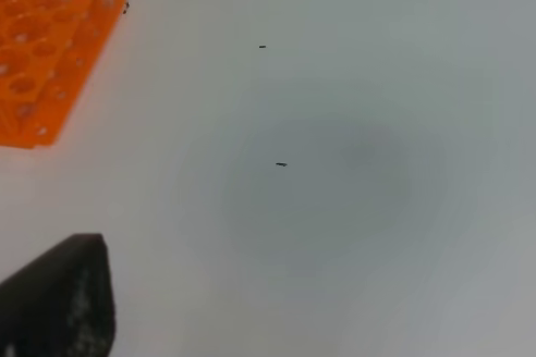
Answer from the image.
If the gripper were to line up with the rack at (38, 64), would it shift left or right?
Confirmed: left.
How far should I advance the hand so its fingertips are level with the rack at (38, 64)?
About 0.327 metres along the axis.
